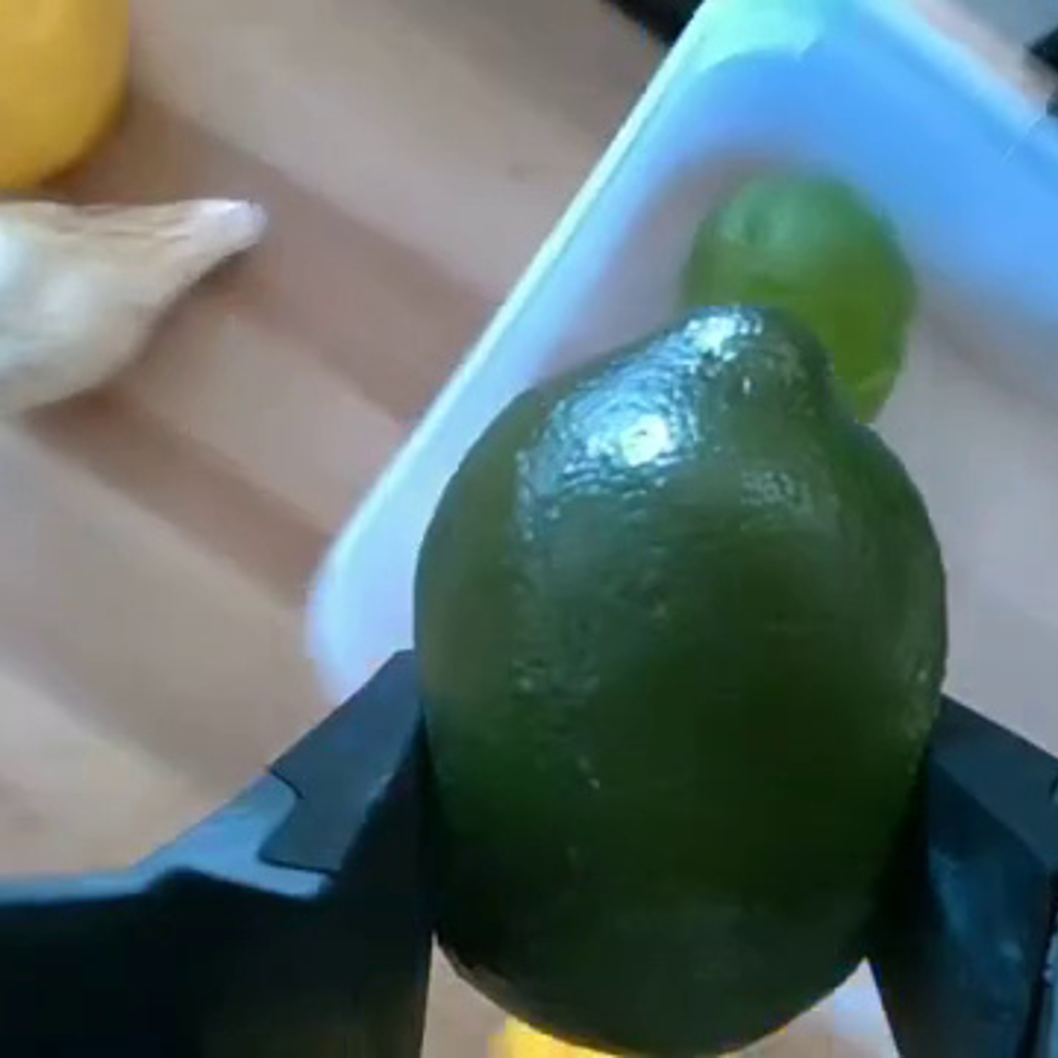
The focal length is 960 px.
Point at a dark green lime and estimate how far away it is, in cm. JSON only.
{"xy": [677, 662], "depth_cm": 7.7}
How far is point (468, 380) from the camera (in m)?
0.20
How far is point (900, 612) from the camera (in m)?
0.08
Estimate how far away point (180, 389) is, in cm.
19.4
